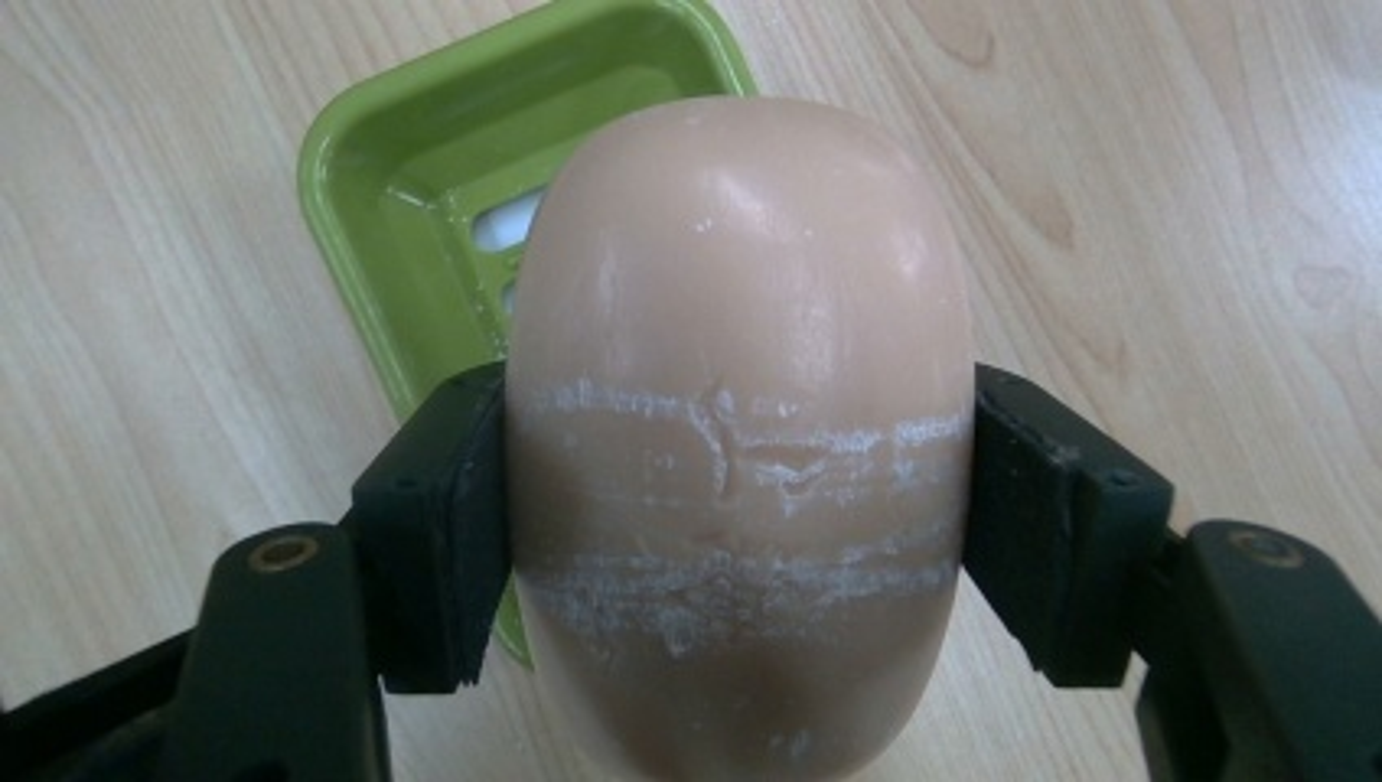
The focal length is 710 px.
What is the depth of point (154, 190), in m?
0.171
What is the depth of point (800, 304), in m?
0.072
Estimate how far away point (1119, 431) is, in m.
0.181
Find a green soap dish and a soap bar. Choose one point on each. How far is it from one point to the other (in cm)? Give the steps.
Green soap dish: at (438, 144), depth ≈ 15.3 cm
Soap bar: at (741, 392), depth ≈ 7.2 cm
Difference across the image ≈ 8.0 cm
Depth difference = 15.3 - 7.2 = 8.1 cm
Distance = sqrt(difference across the image^2 + depth difference^2) = sqrt(8.0^2 + 8.1^2) = 11.4 cm
